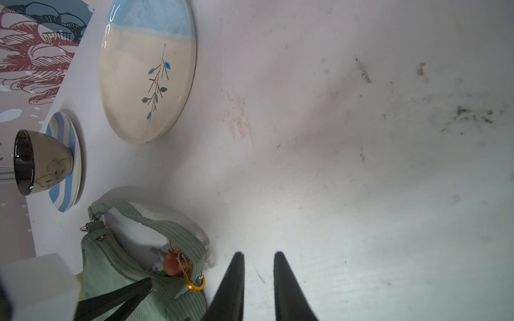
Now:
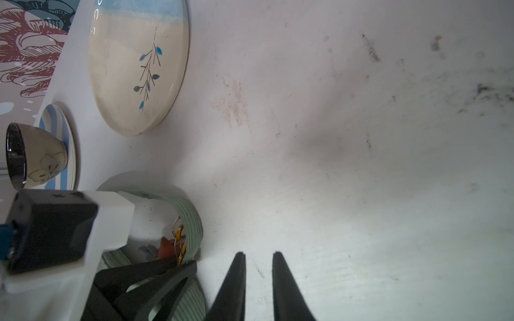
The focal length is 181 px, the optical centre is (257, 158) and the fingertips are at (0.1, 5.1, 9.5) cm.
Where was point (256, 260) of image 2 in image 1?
[256, 265]
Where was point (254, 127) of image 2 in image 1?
[256, 139]
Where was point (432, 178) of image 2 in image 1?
[420, 189]
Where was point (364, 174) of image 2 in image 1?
[359, 185]
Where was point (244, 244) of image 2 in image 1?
[245, 250]
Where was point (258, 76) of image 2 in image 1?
[260, 92]
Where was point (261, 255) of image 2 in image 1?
[262, 260]
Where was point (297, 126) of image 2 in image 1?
[297, 139]
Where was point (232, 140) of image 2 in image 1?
[235, 151]
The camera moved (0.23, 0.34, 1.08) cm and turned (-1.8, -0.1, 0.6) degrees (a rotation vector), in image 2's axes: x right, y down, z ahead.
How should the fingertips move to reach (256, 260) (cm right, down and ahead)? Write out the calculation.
Same point in image 1: (256, 265)
Lens distortion: small
With the camera's turn undone = (256, 265) rotated by (1.8, 0.1, -0.6) degrees = (257, 257)
Parallax in y = 257 - 260 = -3 px, too small to triangulate
Depth by eye ≈ 17.3 cm
Right of the camera ≈ -0.2 cm
Down from the camera ≈ 9.1 cm
From the fingertips = (right, down, depth) - fingertips = (-0.2, 9.1, 17.3) - (0.1, 5.1, 9.5) = (-0.3, 4.0, 7.8) cm
Between the fingers? no
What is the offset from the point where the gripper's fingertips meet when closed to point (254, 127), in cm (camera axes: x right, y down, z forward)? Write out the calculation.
Same point in image 1: (256, 139)
Lens distortion: small
With the camera's turn undone = (256, 139) rotated by (1.8, 0.1, -0.6) degrees = (256, 133)
Parallax in y = 133 - 127 = 6 px, too small to triangulate
Depth by eye ≈ 16.6 cm
Right of the camera ≈ -0.3 cm
Down from the camera ≈ -2.6 cm
From the fingertips = (right, down, depth) - fingertips = (-0.3, -2.6, 16.6) - (0.1, 5.1, 9.5) = (-0.4, -7.7, 7.1) cm
Between the fingers? no
